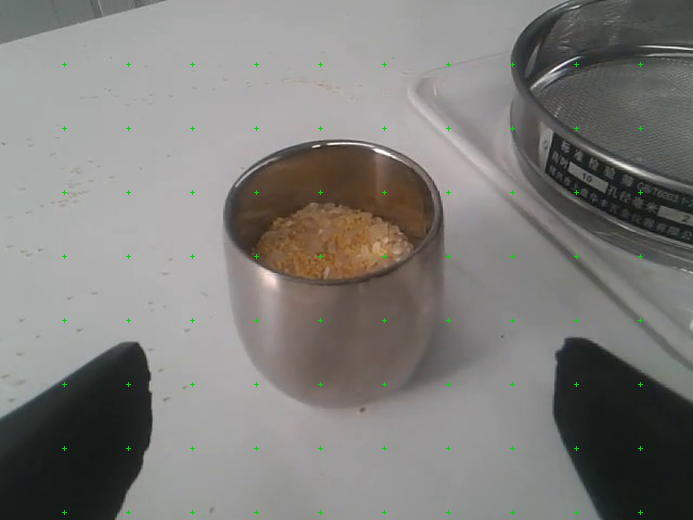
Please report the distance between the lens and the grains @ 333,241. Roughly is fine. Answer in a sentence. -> It's 19 cm away.
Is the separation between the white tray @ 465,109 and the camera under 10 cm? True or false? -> false
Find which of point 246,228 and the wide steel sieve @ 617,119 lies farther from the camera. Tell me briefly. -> The wide steel sieve @ 617,119, I'd say.
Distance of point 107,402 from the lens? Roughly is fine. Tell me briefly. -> Approximately 10 cm.
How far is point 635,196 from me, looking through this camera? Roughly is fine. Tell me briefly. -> Roughly 23 cm.
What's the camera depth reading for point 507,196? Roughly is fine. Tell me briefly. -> 28 cm or so.
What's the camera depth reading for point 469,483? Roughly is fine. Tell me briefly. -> About 18 cm from the camera.
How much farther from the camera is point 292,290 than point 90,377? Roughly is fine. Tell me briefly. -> Looks like 6 cm.
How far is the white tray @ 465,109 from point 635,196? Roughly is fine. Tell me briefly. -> Approximately 14 cm.
